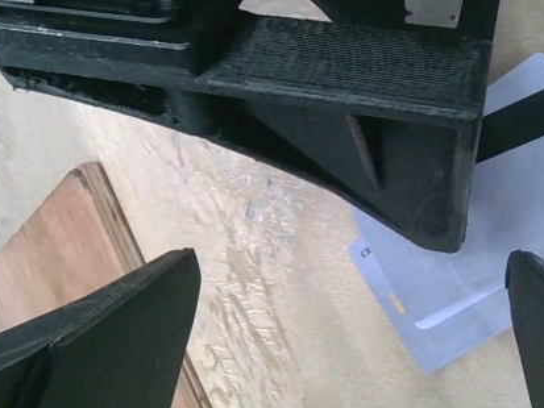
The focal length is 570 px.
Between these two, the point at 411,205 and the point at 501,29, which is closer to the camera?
the point at 411,205

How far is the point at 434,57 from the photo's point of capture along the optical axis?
0.099m

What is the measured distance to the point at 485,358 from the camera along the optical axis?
0.195 metres

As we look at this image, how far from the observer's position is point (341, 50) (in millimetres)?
104

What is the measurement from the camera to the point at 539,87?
0.154 metres

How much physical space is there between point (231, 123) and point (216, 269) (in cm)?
15.9

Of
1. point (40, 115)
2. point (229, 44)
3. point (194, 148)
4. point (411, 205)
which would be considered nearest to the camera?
point (229, 44)

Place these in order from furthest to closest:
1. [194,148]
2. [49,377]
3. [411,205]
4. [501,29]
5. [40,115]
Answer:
1. [40,115]
2. [194,148]
3. [501,29]
4. [411,205]
5. [49,377]

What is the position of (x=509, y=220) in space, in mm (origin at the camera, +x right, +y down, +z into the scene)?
(74, 5, 167)

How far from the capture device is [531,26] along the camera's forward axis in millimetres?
170

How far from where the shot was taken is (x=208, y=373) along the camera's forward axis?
29.2 cm

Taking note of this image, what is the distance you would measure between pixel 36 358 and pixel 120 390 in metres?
0.026

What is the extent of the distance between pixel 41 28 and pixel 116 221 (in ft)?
0.696

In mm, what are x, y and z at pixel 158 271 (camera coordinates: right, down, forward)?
(-24, 15, 132)

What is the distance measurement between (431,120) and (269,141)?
48 millimetres

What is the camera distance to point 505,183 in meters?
0.166

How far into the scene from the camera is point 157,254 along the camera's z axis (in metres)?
0.306

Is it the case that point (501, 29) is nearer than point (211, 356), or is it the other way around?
point (501, 29)

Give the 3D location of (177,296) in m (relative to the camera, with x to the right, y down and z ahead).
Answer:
(-0.021, 0.022, 0.141)

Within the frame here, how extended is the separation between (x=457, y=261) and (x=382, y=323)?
53mm

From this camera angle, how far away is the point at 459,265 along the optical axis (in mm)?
180

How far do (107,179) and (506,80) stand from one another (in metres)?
0.226
